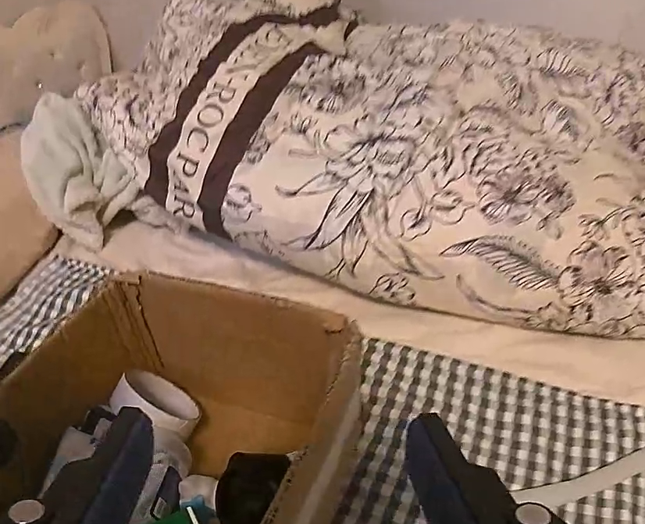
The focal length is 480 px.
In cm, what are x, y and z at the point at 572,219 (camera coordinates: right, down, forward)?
(28.2, -5.1, 49.0)

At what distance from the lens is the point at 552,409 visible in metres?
0.429

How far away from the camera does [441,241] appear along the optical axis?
1.667 ft

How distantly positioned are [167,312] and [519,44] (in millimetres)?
629

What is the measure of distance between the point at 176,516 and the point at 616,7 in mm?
1229

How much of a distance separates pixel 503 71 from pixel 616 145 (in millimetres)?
191

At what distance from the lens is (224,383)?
1.432 ft

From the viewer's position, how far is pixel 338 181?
0.534 m

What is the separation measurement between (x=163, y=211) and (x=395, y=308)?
39.1 cm

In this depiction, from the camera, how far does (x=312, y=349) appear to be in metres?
0.367

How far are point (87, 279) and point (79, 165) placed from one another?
0.210m

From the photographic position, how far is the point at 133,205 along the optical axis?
28.40 inches

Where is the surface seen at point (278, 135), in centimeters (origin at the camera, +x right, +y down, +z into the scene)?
(-5.1, -15.0, 55.8)

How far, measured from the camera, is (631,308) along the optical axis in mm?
457

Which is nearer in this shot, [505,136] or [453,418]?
[453,418]

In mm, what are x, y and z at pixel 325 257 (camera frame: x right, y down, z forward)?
(3, -5, 552)

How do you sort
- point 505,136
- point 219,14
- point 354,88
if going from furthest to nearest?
point 219,14
point 354,88
point 505,136

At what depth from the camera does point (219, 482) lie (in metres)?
0.319

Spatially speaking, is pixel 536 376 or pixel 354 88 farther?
pixel 354 88

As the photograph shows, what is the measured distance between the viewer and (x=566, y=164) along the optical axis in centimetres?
52.3

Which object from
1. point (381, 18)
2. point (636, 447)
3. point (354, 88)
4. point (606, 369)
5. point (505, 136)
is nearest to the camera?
point (636, 447)

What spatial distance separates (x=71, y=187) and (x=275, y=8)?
0.434 meters

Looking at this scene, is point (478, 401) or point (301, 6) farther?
point (301, 6)
